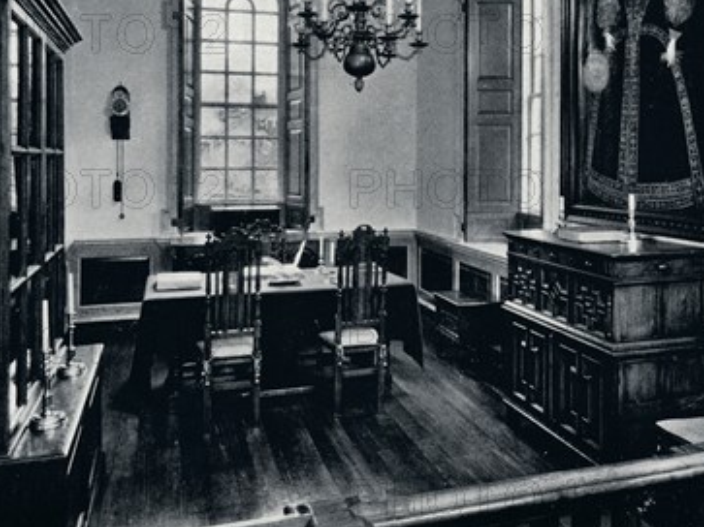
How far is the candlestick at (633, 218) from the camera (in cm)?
419.1
